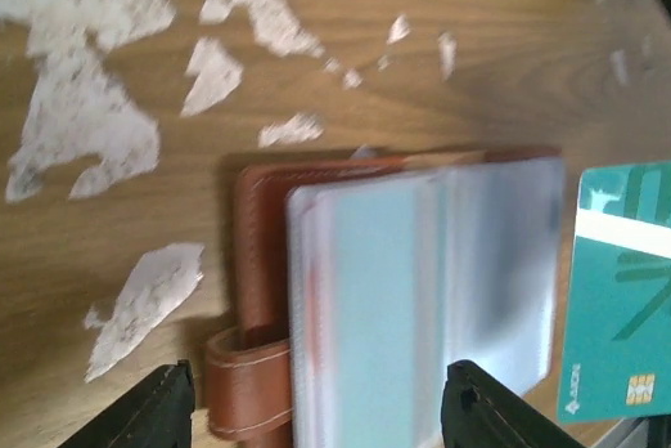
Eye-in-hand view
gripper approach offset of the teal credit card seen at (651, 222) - 5.4 centimetres.
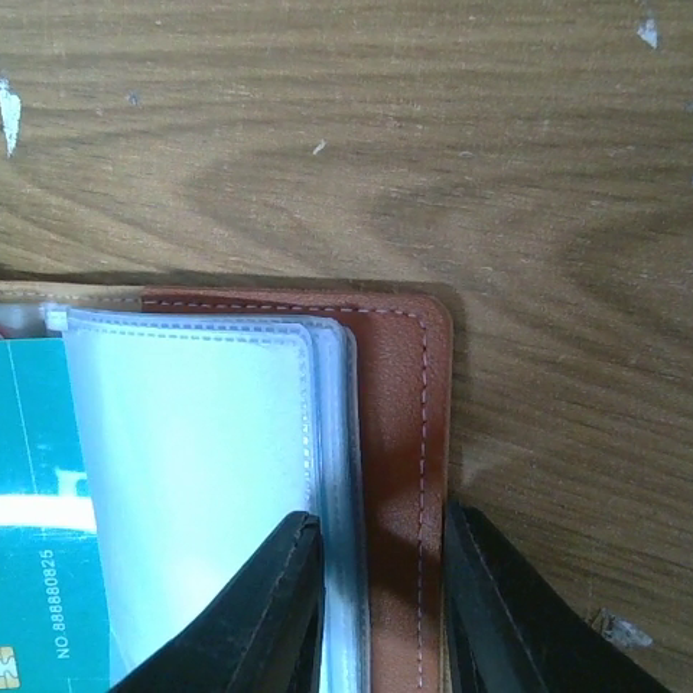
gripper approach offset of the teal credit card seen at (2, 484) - 2.1 centimetres.
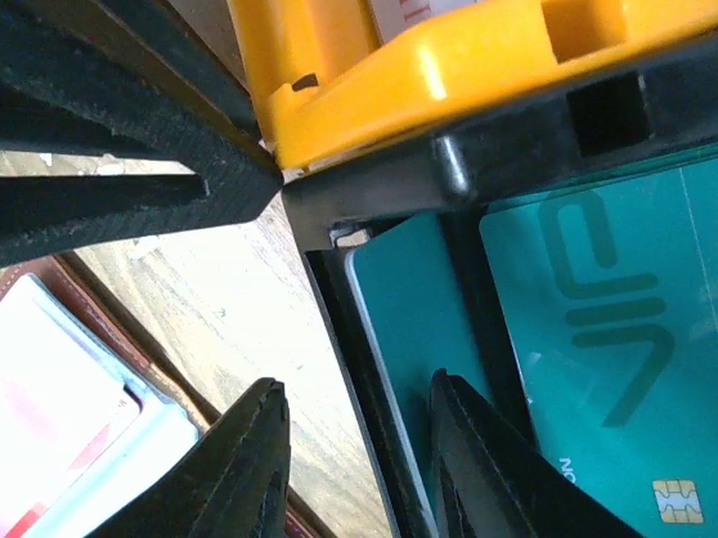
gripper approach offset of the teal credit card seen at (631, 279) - 2.0 centimetres.
